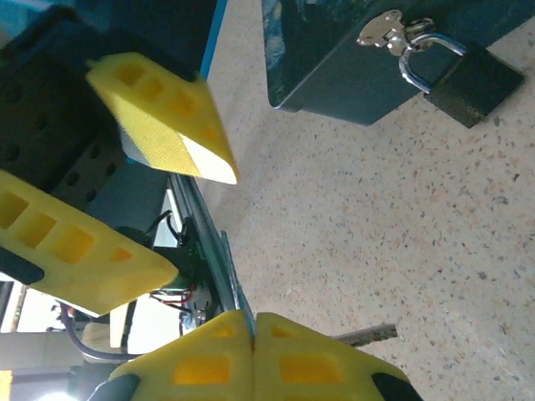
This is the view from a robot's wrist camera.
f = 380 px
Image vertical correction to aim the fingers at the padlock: up
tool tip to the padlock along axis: 0.11 m
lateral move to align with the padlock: 0.10 m right
